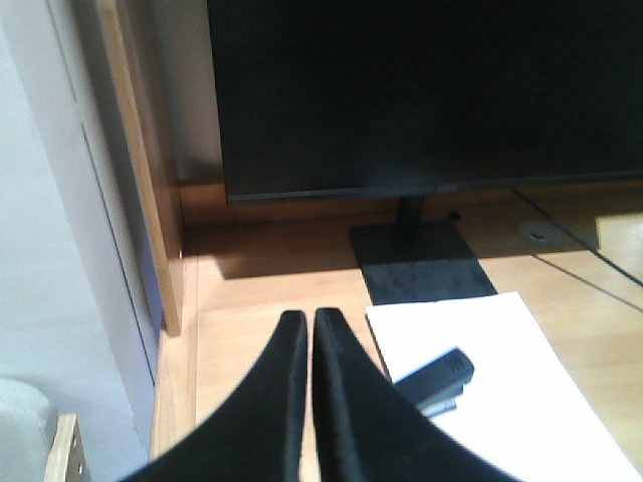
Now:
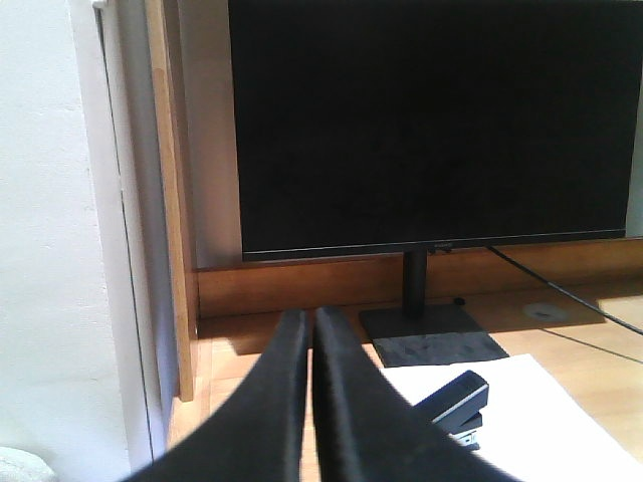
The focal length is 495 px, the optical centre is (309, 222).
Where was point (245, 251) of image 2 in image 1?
[230, 193]
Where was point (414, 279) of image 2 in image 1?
[410, 204]
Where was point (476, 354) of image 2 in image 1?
[464, 289]
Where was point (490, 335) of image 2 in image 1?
[481, 264]
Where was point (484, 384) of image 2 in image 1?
[470, 365]
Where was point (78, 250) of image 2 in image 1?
[39, 213]
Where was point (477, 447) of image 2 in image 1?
[454, 406]
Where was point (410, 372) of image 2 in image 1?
[397, 311]
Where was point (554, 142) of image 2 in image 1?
[593, 76]
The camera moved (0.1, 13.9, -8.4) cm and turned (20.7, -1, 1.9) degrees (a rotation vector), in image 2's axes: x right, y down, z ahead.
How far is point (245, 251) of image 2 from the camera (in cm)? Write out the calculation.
Same point in image 1: (230, 193)
Lens distortion: small
With the camera's turn undone = (230, 193) rotated by (-20.7, 1, -1.9) degrees = (238, 379)
Parallax in y = 379 − 251 = 128 px
Pixels from centre = 379 − 222 = 157 px
Depth = (focal length × move down − pixels from centre × move ahead) ÷ parallax = (495 × 13.9 − 157 × (-8.4)) ÷ 128 = (6880.5 − (-1318.8)) ÷ 128 = 8199.3 ÷ 128 = 64.1 cm
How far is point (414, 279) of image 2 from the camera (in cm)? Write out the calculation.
Same point in image 1: (410, 204)
Lens distortion: small
With the camera's turn undone = (410, 204) rotated by (-20.7, 1, -1.9) degrees = (427, 385)
Parallax in y = 385 − 279 = 106 px
Pixels from centre = 385 − 222 = 163 px
Depth = (focal length × move down − pixels from centre × move ahead) ÷ parallax = (495 × 13.9 − 163 × (-8.4)) ÷ 106 = (6880.5 − (-1369.2)) ÷ 106 = 8249.7 ÷ 106 = 77.8 cm
